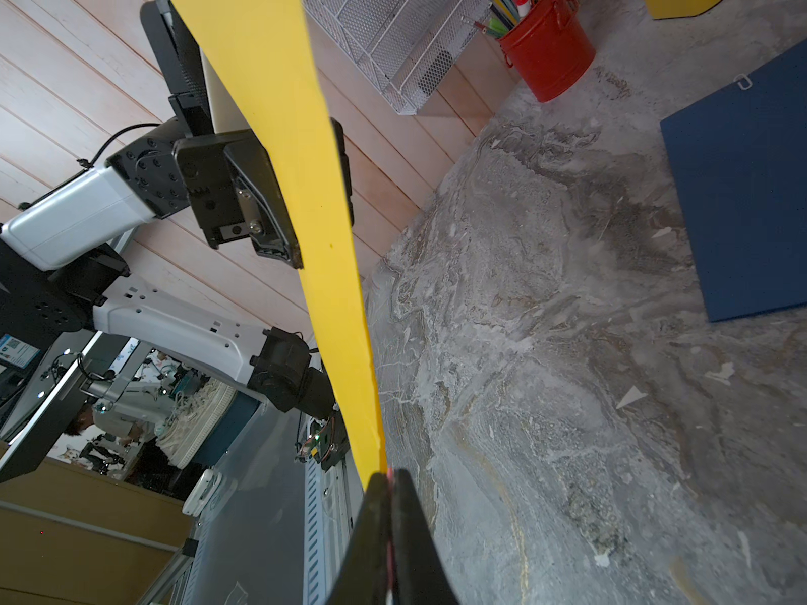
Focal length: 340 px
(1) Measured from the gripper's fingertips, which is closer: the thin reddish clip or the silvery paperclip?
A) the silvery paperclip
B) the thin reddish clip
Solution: B
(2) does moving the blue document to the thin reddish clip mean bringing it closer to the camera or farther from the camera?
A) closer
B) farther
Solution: A
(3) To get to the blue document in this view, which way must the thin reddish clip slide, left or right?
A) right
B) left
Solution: A
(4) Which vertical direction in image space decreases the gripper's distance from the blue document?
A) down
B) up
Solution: B
